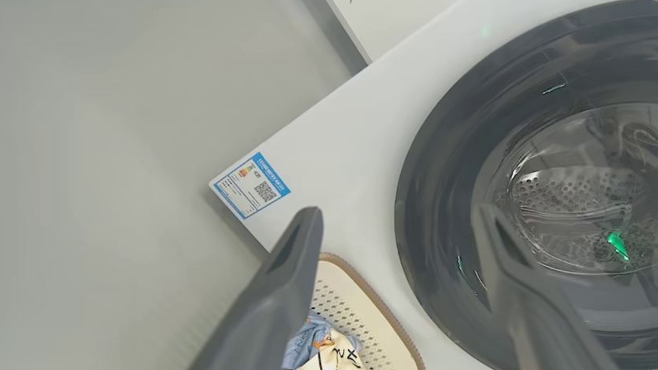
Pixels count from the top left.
estimated depth of the spot at pixel [431, 230] = 43.2 cm.
camera-to-spot at pixel [341, 162] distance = 46.6 cm.
the spot at pixel [518, 36] distance to camera = 30.2 cm.
the spot at pixel [341, 162] to the spot at pixel [610, 223] straight line = 32.7 cm.
3D distance between the spot at pixel [518, 36] and the spot at pixel [99, 97] = 51.6 cm.
the spot at pixel [587, 101] camera distance = 32.8 cm.
the spot at pixel [99, 97] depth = 54.6 cm.
